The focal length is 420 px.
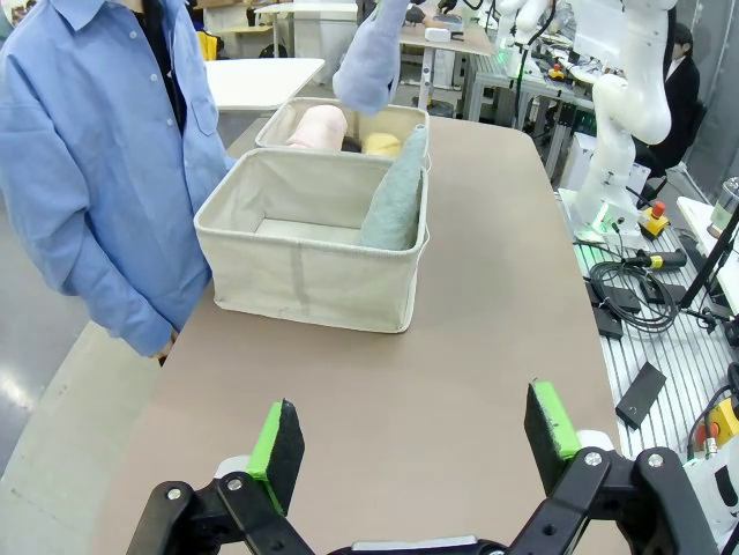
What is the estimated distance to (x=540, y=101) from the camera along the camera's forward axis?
8.807 ft

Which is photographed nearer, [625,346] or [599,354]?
[599,354]

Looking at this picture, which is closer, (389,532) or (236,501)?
(236,501)

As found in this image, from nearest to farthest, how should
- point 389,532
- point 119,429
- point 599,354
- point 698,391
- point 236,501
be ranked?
point 236,501
point 389,532
point 599,354
point 698,391
point 119,429

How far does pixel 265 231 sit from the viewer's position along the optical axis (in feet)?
2.246

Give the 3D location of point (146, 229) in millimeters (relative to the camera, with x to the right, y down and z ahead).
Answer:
(-361, -85, 615)

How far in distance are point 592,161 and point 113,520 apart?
118.9cm

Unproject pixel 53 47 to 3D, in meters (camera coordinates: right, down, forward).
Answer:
(-0.421, -0.313, 0.382)

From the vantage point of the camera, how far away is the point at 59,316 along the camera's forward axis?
1.637 meters

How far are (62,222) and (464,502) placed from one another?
635 mm

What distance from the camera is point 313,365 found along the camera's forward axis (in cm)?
51.0

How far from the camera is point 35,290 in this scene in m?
1.740

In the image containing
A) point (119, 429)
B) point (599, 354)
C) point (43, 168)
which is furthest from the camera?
point (119, 429)

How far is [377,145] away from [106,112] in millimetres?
492

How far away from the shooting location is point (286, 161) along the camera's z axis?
63.1cm

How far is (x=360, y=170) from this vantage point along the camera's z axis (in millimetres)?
628

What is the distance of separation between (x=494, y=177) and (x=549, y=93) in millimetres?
1688

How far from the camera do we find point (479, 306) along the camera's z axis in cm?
59.5

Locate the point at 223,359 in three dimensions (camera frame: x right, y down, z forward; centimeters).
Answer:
(-18.4, 9.9, 50.9)

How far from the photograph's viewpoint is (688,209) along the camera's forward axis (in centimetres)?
97.8

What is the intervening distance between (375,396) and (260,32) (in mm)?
4348

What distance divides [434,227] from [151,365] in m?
1.307

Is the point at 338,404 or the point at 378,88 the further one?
the point at 378,88
